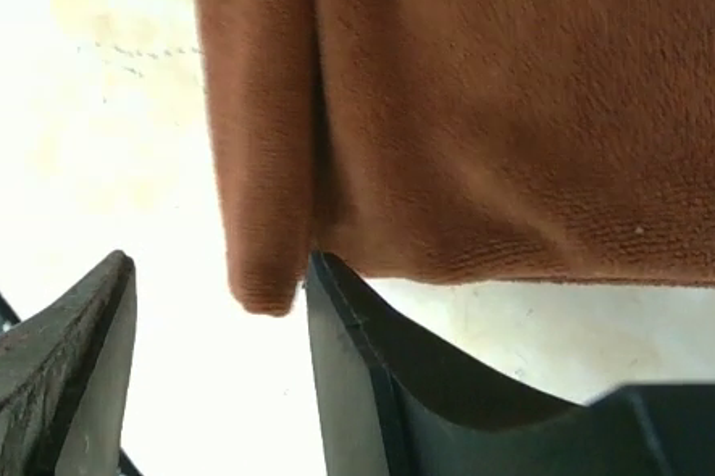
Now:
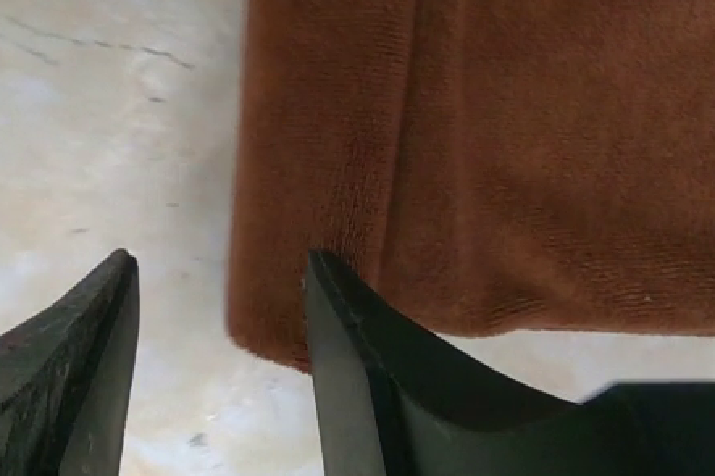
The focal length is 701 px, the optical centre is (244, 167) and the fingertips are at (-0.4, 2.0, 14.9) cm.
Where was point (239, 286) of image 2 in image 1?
[231, 256]
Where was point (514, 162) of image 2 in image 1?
[468, 89]
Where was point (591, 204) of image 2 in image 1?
[563, 124]
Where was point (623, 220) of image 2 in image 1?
[605, 138]
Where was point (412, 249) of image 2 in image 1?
[361, 191]
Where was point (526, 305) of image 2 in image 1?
[500, 247]
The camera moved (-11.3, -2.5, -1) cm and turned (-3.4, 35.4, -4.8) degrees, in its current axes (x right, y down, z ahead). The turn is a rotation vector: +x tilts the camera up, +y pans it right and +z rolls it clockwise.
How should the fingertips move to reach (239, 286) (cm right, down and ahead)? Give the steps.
Match in image 1: (231, 256)
Lens distortion: small
With the camera's turn undone = (231, 256) rotated by (3.4, -35.4, 4.8) degrees = (-280, 206)
Disparity in x = -280 - 239 = -519 px
Pixels from centre = -280 - 244 = -524 px
Depth = (focal length · move right - pixels from centre · move ahead) / disparity = (701 · (-11.3) - (-524) · (-1)) / (-519) = (-7921.3 - 524) / (-519) = -8445.3 / (-519) = 16.3 cm
Right of the camera = (x - centre x) · depth / focal length = (239 - 244) · 16.3 / 701 = -0.1 cm
Down from the camera = (y - centre y) · depth / focal length = (286 - 167) · 16.3 / 701 = 2.8 cm
From the fingertips = (right, down, depth) - fingertips = (-0.1, 2.8, 16.3) - (-0.4, 2.0, 14.9) = (0.3, 0.8, 1.4) cm
Between the fingers? maybe
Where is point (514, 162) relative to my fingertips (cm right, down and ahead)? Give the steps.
Match in image 1: (468, 89)
Lens distortion: small
With the camera's turn undone = (468, 89) rotated by (3.4, -35.4, 4.8) degrees = (29, 46)
Disparity in x = 29 - 514 = -485 px
Pixels from centre = 29 - 244 = -215 px
Depth = (focal length · move right - pixels from centre · move ahead) / disparity = (701 · (-11.3) - (-215) · (-1)) / (-485) = (-7921.3 - 215) / (-485) = -8136.3 / (-485) = 16.8 cm
Right of the camera = (x - centre x) · depth / focal length = (514 - 244) · 16.8 / 701 = 6.5 cm
Down from the camera = (y - centre y) · depth / focal length = (162 - 167) · 16.8 / 701 = -0.1 cm
From the fingertips = (right, down, depth) - fingertips = (6.5, -0.1, 16.8) - (-0.4, 2.0, 14.9) = (6.9, -2.1, 1.9) cm
Between the fingers? no
